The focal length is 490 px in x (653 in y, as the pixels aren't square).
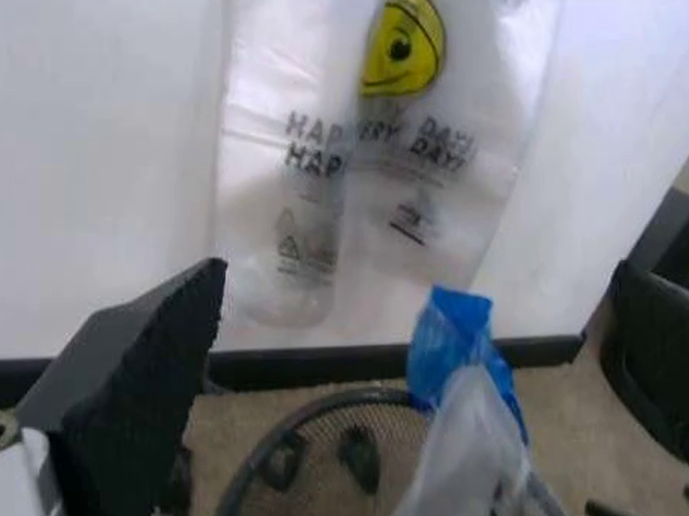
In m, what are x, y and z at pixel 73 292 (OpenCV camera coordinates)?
(-0.250, 0.025, 0.471)

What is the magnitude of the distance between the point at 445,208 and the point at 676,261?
521mm

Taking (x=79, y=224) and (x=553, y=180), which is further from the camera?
(x=553, y=180)

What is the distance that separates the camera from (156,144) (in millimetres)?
423

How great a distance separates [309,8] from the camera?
35.3 cm

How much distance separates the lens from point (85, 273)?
1.526 ft

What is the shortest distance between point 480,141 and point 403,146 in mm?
72

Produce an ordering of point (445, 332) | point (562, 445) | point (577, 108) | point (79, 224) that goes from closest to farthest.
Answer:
1. point (445, 332)
2. point (79, 224)
3. point (577, 108)
4. point (562, 445)

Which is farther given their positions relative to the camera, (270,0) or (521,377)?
(521,377)

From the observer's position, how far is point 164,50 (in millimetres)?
387

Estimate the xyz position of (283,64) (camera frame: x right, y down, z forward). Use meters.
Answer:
(-0.043, -0.106, 0.366)

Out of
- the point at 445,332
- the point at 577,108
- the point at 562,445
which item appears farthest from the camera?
the point at 562,445

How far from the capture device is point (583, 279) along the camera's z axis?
732 mm

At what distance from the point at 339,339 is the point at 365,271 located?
0.10m

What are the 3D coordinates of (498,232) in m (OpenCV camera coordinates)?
(0.196, -0.024, 0.612)

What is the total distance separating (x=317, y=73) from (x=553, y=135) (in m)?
0.33

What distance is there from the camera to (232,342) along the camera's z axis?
56.8 centimetres

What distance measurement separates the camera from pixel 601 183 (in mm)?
629

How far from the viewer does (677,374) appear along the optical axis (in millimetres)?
96

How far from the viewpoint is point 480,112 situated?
17.31 inches

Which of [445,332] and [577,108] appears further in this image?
[577,108]

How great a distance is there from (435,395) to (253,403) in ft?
1.11

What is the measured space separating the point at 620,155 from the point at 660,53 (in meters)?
0.10
